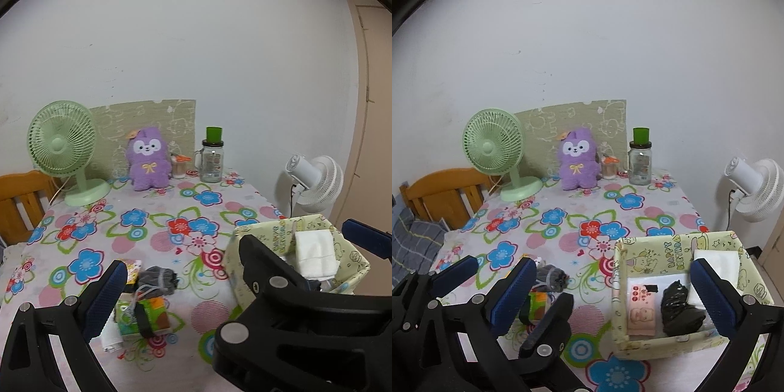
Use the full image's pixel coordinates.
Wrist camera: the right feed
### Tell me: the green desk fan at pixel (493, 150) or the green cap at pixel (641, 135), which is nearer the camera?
green desk fan

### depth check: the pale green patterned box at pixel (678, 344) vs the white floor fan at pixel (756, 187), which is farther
white floor fan

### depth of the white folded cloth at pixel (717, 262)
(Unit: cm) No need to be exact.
24

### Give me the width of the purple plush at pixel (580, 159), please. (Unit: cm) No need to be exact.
13

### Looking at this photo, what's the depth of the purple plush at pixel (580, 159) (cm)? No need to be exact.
59

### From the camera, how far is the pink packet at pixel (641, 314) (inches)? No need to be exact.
9

